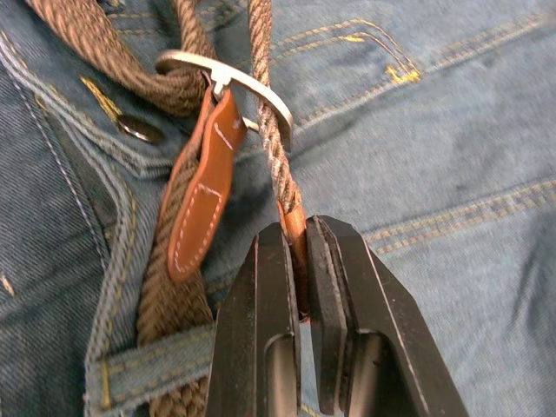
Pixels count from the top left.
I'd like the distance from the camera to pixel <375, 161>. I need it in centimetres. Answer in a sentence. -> The camera is 14.9 cm from pixel <375, 161>.
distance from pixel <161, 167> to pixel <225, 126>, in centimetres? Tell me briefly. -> Straight line: 2.2 cm.
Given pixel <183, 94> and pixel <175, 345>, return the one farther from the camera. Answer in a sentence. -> That would be pixel <183, 94>.
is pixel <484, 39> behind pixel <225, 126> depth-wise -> Yep.
